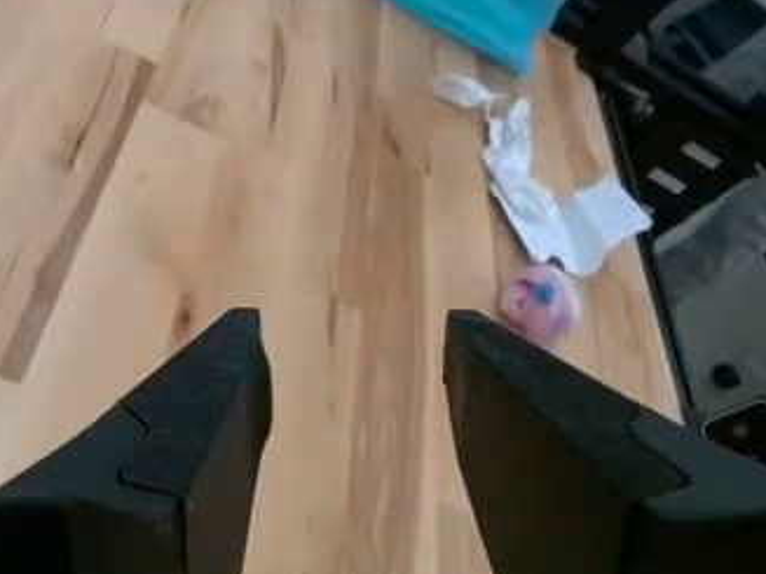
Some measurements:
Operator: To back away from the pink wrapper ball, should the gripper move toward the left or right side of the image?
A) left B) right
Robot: A
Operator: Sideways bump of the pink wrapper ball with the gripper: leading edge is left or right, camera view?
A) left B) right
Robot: B
